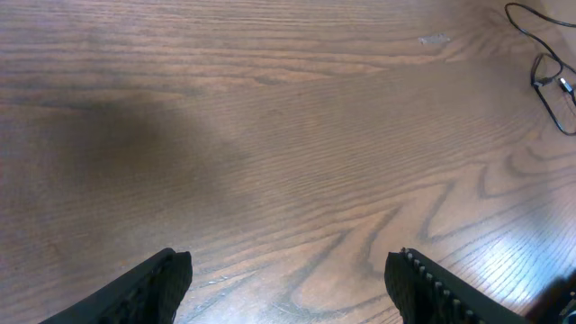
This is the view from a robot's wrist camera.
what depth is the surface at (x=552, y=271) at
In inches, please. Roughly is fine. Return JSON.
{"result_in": 17}
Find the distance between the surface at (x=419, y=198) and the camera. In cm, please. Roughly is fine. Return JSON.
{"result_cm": 37}
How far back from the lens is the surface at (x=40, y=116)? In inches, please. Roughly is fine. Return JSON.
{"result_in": 9}
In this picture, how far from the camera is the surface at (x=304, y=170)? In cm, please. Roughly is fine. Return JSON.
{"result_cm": 31}
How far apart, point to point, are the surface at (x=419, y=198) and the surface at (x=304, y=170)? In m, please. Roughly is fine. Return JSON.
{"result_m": 0.16}
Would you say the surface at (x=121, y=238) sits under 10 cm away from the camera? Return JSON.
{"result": false}
